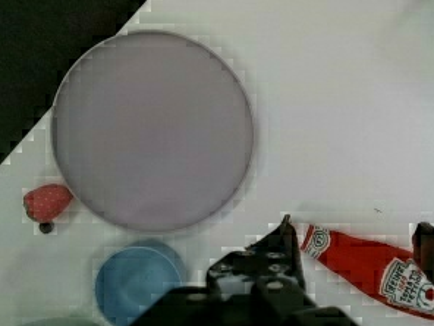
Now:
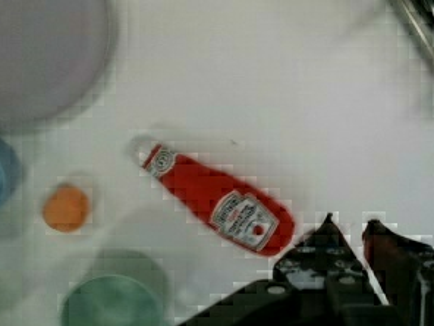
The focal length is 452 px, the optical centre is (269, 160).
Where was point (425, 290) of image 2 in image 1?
on the gripper
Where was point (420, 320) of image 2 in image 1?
on the gripper
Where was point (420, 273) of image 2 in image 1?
on the gripper
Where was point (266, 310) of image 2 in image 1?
on the gripper
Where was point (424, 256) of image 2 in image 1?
on the gripper
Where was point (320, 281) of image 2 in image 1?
on the gripper
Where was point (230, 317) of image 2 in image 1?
on the gripper
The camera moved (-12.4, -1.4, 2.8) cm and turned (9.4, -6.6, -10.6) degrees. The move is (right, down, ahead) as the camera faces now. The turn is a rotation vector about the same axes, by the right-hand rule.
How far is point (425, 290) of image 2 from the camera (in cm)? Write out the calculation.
Match in image 1: it moves with the camera, so can't triangulate
Depth by eye ≈ 12.5 cm
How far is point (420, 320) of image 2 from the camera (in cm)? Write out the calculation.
Match in image 1: it moves with the camera, so can't triangulate
Depth by eye ≈ 12.8 cm
